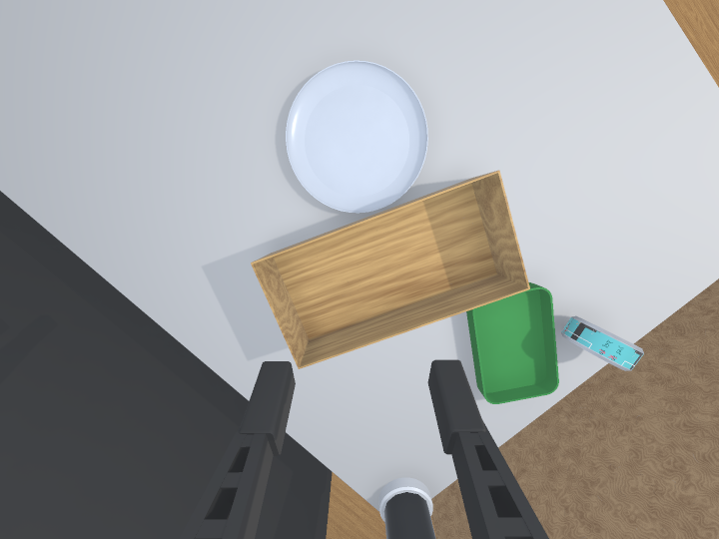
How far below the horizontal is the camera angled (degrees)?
79
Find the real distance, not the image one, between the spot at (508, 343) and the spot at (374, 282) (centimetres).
23
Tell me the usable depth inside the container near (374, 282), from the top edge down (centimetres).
8
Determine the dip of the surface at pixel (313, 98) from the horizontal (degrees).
21
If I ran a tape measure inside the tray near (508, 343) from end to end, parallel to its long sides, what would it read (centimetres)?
17
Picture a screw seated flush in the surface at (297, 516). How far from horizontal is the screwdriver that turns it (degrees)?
0
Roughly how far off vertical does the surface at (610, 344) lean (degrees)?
58
